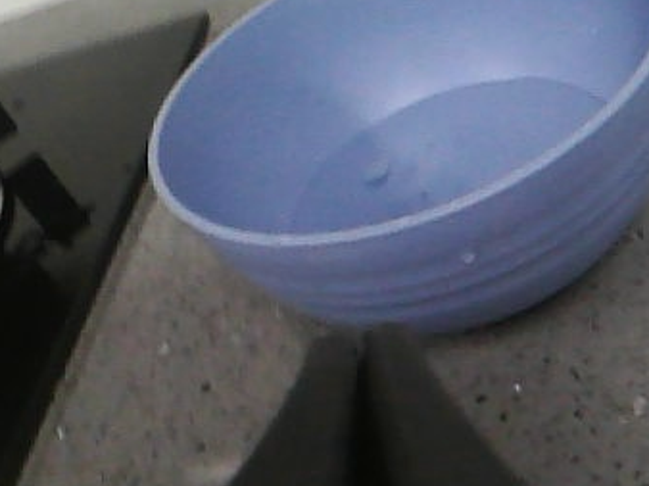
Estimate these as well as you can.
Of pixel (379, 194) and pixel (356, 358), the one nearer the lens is pixel (356, 358).
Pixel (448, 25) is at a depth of 12.7in.
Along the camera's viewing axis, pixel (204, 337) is 12.4in out.
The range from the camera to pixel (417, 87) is 13.1in.
